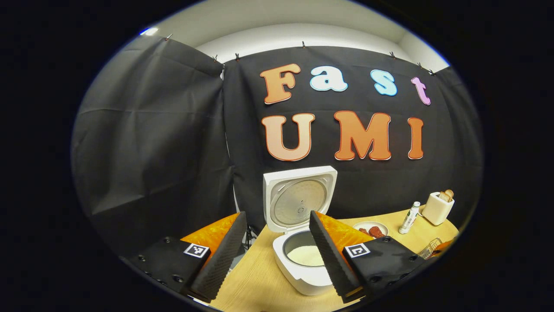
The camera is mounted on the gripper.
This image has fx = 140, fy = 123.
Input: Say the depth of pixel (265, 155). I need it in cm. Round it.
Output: 87 centimeters
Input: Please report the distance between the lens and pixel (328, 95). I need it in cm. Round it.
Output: 70 centimeters
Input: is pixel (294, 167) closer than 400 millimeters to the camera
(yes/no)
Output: no
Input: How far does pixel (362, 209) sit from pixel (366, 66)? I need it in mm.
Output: 1069 millimeters
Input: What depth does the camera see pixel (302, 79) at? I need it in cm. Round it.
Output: 73 centimeters
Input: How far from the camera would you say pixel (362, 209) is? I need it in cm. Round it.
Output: 69 centimeters
